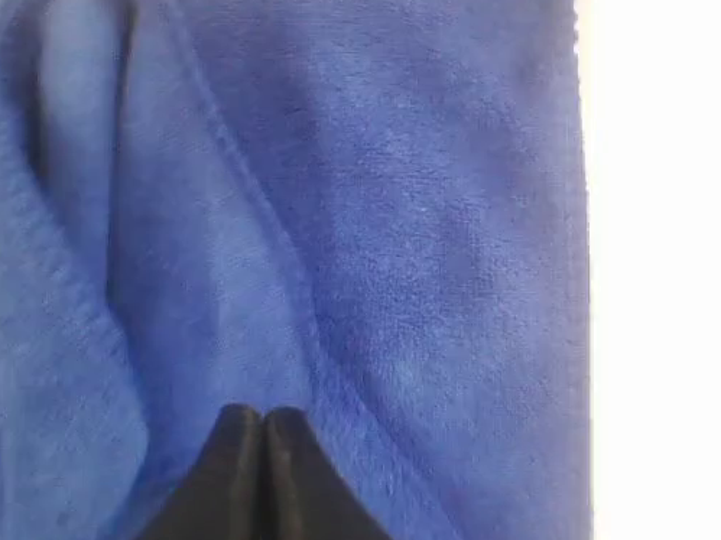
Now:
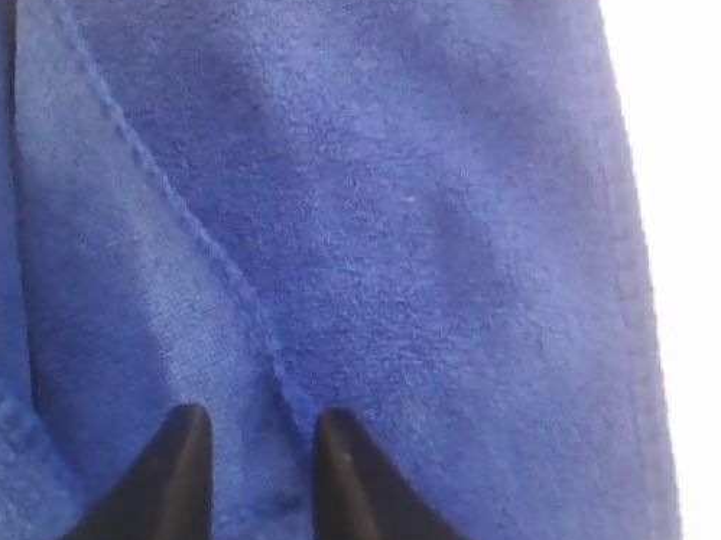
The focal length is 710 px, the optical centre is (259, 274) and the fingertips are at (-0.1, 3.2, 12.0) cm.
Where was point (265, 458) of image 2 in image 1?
[287, 382]
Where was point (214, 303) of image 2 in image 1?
[262, 263]
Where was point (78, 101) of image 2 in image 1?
[177, 96]
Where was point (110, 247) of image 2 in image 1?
[184, 210]
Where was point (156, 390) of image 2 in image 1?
[208, 324]
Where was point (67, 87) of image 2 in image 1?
[169, 83]
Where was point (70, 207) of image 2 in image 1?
[156, 175]
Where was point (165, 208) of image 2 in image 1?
[237, 185]
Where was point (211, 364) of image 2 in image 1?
[253, 310]
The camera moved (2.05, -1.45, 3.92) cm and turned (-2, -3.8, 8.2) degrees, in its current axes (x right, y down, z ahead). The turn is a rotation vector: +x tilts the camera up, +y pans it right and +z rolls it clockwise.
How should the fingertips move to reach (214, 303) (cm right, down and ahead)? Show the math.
In image 1: (262, 263)
Lens distortion: small
Corrected for the turn = (262, 263) rotated by (2, 3.8, -8.2) degrees = (306, 235)
Shift in x = 306 - 214 = 92 px
Pixels from centre = 306 - 259 = 47 px
Depth = (focal length × move right - pixels from centre × move ahead) / shift = (710 × 2.05 - 47 × 3.92) / 92 = (1455.5 - 184.24) / 92 = 1271.26 / 92 = 13.8 cm
Right of the camera = (x - centre x) × depth / focal length = (214 - 259) × 13.8 / 710 = -0.9 cm
Down from the camera = (y - centre y) × depth / focal length = (303 - 274) × 13.8 / 710 = 0.6 cm
From the fingertips = (right, down, depth) - fingertips = (-0.9, 0.6, 13.8) - (-0.1, 3.2, 12.0) = (-0.8, -2.6, 1.8) cm
If I closed now, would that point be between the fingertips? no
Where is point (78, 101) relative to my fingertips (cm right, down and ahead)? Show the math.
In image 1: (177, 96)
Lens distortion: small
Corrected for the turn = (177, 96) rotated by (2, 3.8, -8.2) degrees = (197, 81)
Shift in x = 197 - 78 = 119 px
Pixels from centre = 197 - 259 = -62 px
Depth = (focal length × move right - pixels from centre × move ahead) / shift = (710 × 2.05 - (-62) × 3.92) / 119 = (1455.5 - (-243.04)) / 119 = 1698.54 / 119 = 14.3 cm
Right of the camera = (x - centre x) × depth / focal length = (78 - 259) × 14.3 / 710 = -3.6 cm
Down from the camera = (y - centre y) × depth / focal length = (101 - 274) × 14.3 / 710 = -3.5 cm
From the fingertips = (right, down, depth) - fingertips = (-3.6, -3.5, 14.3) - (-0.1, 3.2, 12.0) = (-3.5, -6.7, 2.3) cm
If I closed now, would that point be between the fingertips? no
